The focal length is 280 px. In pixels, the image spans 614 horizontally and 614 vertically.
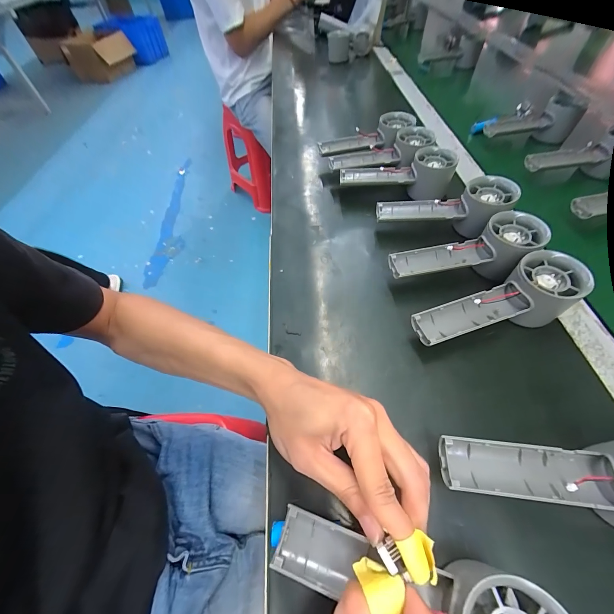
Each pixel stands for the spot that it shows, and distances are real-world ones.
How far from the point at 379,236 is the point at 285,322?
193mm

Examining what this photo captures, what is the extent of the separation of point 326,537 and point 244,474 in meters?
0.211

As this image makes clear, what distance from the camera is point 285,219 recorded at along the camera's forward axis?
1.346 ft

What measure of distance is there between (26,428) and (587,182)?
767 millimetres

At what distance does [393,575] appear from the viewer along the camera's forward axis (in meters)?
0.148

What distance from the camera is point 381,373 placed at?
268 millimetres

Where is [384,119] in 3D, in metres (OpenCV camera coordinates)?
(0.127, -0.306, 0.452)

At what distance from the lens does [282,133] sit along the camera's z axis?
0.544 metres

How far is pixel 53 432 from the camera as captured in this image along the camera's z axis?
234 millimetres

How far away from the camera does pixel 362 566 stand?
0.159 m

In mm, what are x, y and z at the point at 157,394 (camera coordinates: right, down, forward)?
(-436, 253, 806)

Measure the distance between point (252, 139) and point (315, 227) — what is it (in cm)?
96.8

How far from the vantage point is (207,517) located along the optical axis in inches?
12.55

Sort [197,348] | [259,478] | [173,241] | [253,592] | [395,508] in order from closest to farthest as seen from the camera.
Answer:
[395,508] < [197,348] < [253,592] < [259,478] < [173,241]

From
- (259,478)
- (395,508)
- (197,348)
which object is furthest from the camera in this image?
(259,478)

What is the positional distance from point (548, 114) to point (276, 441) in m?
0.663

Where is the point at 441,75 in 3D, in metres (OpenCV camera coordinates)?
(0.352, -0.603, 0.722)

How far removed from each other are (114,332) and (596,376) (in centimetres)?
47.8

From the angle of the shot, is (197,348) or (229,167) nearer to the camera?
(197,348)

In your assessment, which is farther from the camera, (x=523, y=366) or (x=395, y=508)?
(x=523, y=366)

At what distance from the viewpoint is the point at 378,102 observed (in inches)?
29.52

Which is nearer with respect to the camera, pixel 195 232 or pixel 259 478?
pixel 259 478

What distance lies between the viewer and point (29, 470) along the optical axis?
22.2 cm
